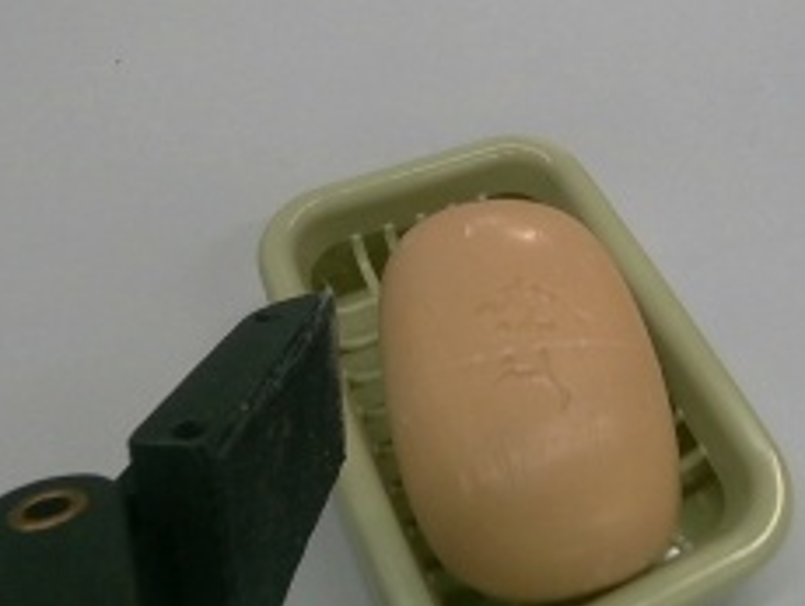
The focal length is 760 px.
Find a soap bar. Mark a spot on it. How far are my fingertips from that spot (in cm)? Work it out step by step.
Where the fingertips would meet: at (576, 348), depth ≈ 11.4 cm
Soap bar: at (530, 408), depth ≈ 14.2 cm
Ahead = object depth - fingertip depth = 14.2 - 11.4 = 2.8 cm
Right of the fingertips ≈ -0.6 cm
Down from the fingertips ≈ 1.3 cm
Straight-line distance = √(ahead² + right² + down²) = √(2.8² + (-0.6)² + 1.3²) = 3.1 cm
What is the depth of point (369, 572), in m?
0.140
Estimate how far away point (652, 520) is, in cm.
14.1
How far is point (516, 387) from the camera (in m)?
0.144
